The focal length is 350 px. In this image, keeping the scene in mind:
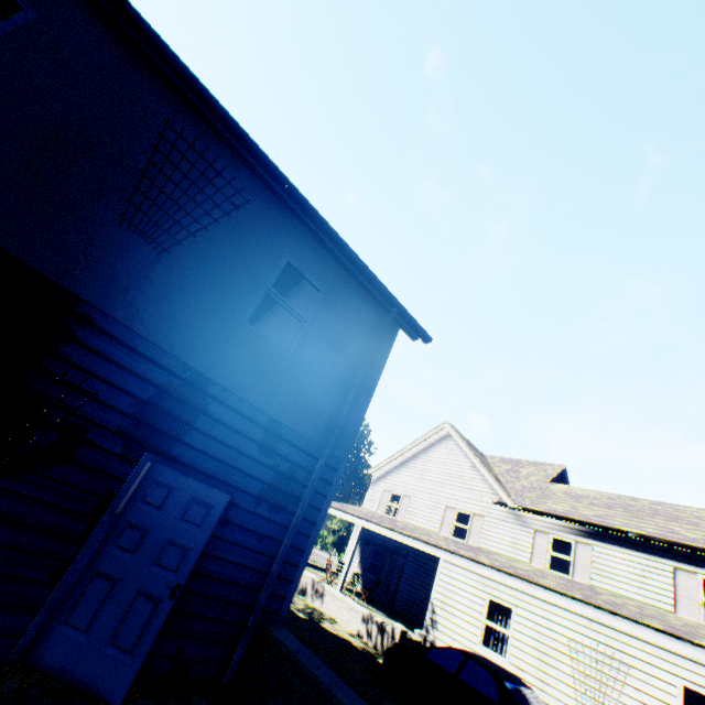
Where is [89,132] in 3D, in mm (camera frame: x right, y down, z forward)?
(-3310, -2769, 4441)

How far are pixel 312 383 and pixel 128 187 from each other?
3.93 m

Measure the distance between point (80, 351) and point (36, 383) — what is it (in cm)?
53

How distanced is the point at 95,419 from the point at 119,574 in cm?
182

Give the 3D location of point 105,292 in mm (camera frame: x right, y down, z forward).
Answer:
(-3089, -750, 4402)

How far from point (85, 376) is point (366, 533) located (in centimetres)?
2284

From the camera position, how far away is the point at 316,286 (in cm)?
662

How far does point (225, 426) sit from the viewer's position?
5.25 meters

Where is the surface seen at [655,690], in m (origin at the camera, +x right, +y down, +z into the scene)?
(7.68, 8.55, 8.92)

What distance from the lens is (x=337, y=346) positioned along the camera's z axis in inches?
269

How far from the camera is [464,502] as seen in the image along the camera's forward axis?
66.3 ft

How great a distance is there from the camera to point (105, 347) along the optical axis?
171 inches

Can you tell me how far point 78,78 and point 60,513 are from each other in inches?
207

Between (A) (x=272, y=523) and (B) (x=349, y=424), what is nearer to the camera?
(A) (x=272, y=523)

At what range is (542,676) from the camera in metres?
10.4

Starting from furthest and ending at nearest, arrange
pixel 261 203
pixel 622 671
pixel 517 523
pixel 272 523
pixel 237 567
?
1. pixel 517 523
2. pixel 622 671
3. pixel 261 203
4. pixel 272 523
5. pixel 237 567

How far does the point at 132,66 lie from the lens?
15.9 feet

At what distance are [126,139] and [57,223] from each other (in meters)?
1.51

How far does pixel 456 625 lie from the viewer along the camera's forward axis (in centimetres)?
1259

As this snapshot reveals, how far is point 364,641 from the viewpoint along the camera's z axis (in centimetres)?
1268

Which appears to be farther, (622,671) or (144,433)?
(622,671)

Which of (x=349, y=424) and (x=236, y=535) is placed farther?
(x=349, y=424)

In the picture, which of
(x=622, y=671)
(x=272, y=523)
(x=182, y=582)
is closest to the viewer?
(x=182, y=582)
